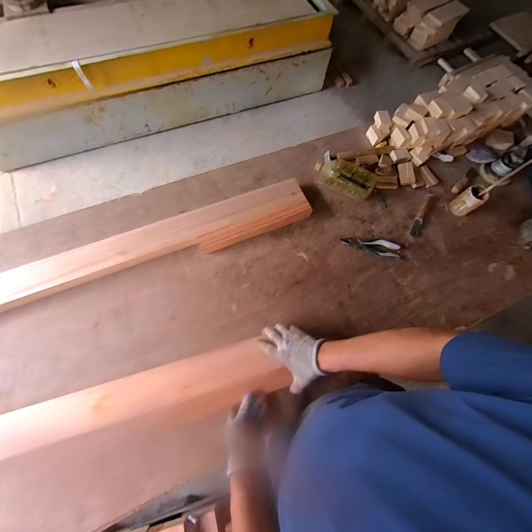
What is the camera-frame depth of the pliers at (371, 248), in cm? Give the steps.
Opposite edges: (340, 241), (402, 250)
Real size across the view: about 20.6 cm
Apparent size = sqrt((402 - 340)^2 + (250 - 241)^2) = 63 px
Focal length: about 240 px
Depth = focal length * real size / apparent size = 240 * 20.6 / 63 = 78.5 cm
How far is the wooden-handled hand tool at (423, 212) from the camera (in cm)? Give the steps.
Opposite edges: (430, 192), (413, 237)
Real size across the view: about 17.1 cm
Apparent size = sqrt((430 - 413)^2 + (237 - 192)^2) = 48 px
Depth = focal length * real size / apparent size = 240 * 17.1 / 48 = 85.5 cm
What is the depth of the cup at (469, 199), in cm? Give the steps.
Opposite edges: (453, 215), (488, 191)
Real size across the view: about 14.6 cm
Apparent size = sqrt((488 - 453)^2 + (215 - 191)^2) = 42 px
Depth = focal length * real size / apparent size = 240 * 14.6 / 42 = 83.4 cm
